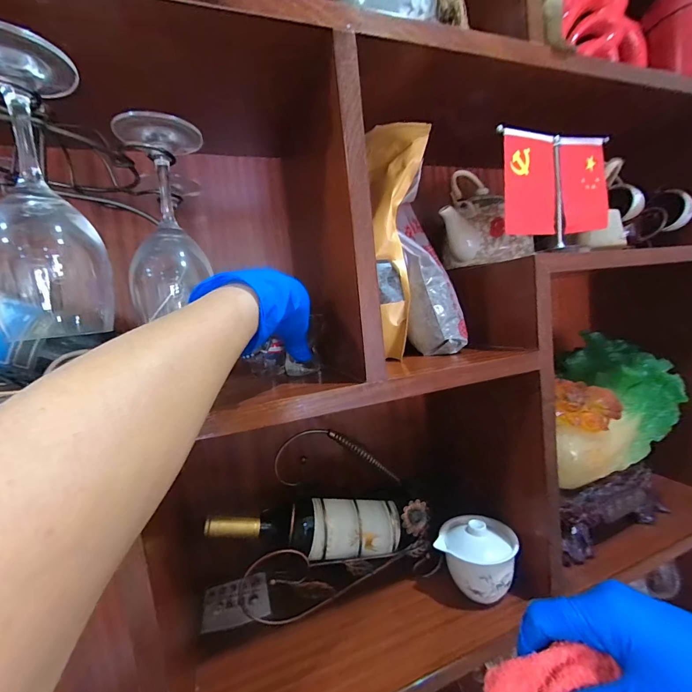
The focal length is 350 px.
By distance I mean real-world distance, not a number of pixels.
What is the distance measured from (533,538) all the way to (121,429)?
474mm

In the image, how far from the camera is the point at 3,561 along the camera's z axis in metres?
0.09

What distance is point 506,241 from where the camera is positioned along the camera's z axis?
48.4 cm

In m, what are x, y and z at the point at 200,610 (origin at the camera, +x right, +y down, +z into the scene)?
(-0.182, 0.330, 0.440)

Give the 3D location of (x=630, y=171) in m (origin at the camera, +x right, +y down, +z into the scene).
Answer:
(0.545, -0.334, 0.674)

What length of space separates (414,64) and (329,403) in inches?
16.02

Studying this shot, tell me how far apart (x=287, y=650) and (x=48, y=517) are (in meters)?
0.43

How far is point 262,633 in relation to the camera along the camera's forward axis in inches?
16.95

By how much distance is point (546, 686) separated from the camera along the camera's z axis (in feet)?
0.65

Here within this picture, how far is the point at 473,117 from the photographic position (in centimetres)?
53.4

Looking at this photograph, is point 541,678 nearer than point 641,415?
Yes

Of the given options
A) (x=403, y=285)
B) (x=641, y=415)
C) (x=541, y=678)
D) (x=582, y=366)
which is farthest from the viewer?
(x=582, y=366)

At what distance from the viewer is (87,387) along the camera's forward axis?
128 mm

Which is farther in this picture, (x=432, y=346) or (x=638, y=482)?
(x=638, y=482)

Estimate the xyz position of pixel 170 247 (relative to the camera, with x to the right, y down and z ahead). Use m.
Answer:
(-0.147, -0.083, 0.295)

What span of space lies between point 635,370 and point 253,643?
2.040ft

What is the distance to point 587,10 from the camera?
50.0 cm

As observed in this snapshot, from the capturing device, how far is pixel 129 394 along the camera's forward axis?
0.13 m

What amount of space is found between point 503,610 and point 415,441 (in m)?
0.24

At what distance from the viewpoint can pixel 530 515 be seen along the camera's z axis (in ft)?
1.40

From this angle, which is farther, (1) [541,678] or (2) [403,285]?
(2) [403,285]

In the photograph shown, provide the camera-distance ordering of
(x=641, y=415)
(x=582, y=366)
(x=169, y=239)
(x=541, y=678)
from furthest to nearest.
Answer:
(x=582, y=366)
(x=641, y=415)
(x=169, y=239)
(x=541, y=678)

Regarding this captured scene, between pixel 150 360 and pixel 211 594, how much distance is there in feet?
1.54
